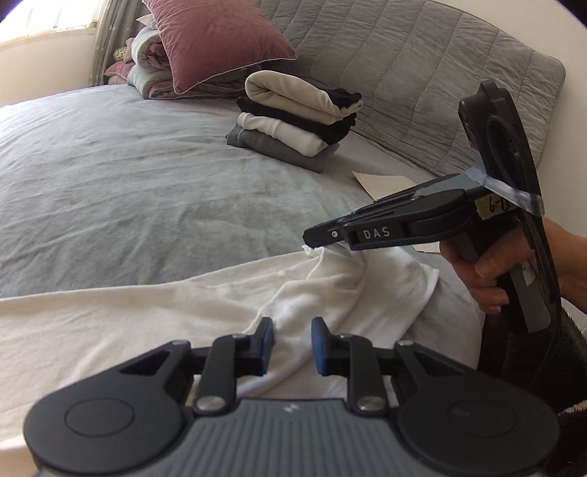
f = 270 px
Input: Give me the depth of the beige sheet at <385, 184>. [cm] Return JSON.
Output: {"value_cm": 47.4}
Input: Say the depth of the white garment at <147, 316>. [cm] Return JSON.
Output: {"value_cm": 15.4}
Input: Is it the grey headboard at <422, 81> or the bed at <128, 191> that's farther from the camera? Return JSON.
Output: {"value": "grey headboard"}
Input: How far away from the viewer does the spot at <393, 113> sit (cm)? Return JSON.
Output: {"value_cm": 72.3}
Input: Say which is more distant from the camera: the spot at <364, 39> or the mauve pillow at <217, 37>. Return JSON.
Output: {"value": "spot at <364, 39>"}
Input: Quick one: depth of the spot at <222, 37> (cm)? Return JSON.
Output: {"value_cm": 62.0}
